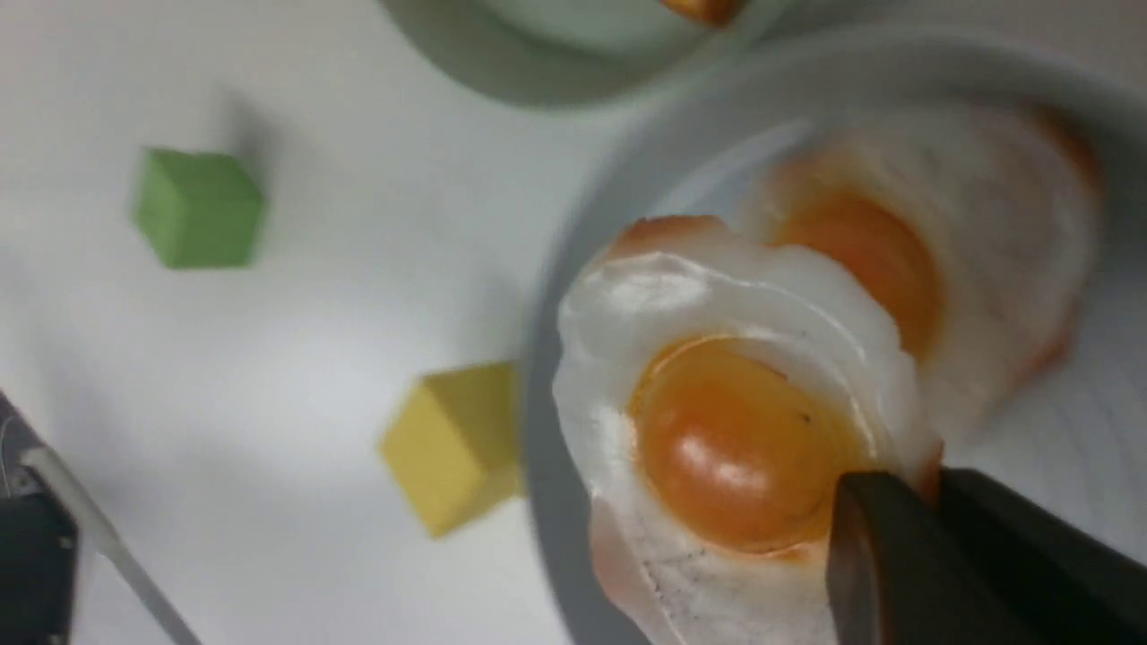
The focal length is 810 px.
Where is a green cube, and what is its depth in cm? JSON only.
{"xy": [201, 198], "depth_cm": 30.9}
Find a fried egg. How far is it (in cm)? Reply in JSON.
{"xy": [945, 200], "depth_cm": 15.9}
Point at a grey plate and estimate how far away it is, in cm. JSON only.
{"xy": [1061, 449], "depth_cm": 16.0}
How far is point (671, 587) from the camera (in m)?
0.124
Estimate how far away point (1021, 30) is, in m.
0.145
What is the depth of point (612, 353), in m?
0.123
